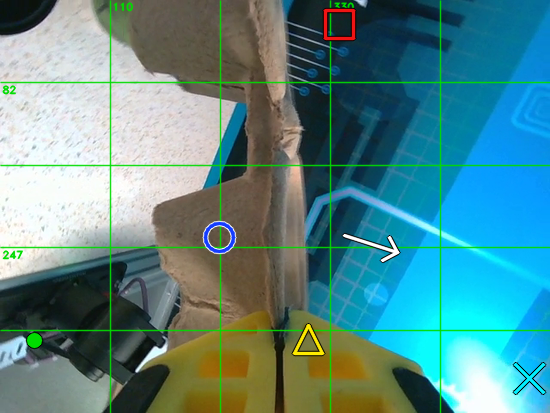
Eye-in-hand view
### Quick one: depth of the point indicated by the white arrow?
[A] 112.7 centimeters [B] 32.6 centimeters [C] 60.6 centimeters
C

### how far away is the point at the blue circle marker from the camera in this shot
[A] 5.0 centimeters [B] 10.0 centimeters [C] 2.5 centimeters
B

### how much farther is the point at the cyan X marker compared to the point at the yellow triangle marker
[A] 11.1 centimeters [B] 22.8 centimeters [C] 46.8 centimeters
C

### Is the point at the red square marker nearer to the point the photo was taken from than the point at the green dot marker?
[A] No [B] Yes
A

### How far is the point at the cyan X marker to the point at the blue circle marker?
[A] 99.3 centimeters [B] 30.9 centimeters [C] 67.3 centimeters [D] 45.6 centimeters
C

